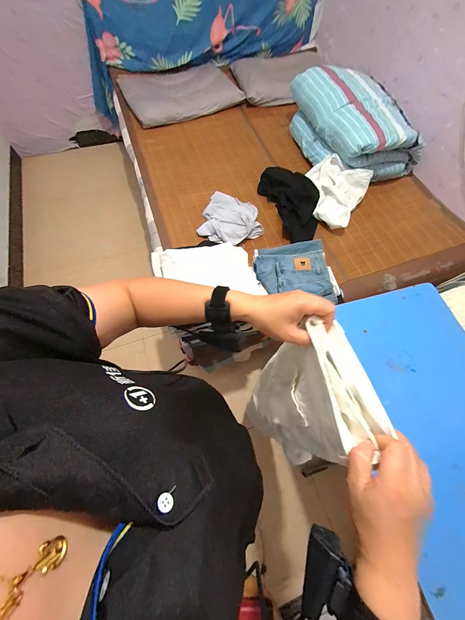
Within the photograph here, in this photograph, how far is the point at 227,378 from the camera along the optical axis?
1301mm

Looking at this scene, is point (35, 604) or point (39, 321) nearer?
point (35, 604)

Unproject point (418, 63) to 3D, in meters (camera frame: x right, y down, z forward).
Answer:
(0.983, -1.315, 1.184)

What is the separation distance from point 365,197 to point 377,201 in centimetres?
6.9

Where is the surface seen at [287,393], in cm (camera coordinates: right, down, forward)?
(10.8, 16.3, 49.0)

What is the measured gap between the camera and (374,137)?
101.1cm

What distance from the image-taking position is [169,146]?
132.8cm

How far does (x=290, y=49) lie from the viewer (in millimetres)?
1615

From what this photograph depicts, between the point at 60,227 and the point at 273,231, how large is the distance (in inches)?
60.88

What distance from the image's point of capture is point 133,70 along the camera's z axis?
4.636 feet

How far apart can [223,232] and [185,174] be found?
0.514 m

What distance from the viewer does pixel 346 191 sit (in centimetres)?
117.8

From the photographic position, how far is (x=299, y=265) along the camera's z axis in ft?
2.743

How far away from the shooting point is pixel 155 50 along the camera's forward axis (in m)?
1.318

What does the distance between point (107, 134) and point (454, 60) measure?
7.269 ft

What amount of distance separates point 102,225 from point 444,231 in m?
2.082

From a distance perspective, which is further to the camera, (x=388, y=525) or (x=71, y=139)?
(x=71, y=139)

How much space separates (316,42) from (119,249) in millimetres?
2089

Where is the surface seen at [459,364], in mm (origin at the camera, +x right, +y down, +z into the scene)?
(566, 130, 619)

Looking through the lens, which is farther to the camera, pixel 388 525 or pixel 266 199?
pixel 266 199

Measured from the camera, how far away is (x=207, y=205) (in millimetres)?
1139

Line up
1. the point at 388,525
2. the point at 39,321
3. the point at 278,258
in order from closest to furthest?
the point at 39,321, the point at 388,525, the point at 278,258

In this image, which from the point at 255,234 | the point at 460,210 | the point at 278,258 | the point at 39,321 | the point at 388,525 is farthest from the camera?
the point at 460,210
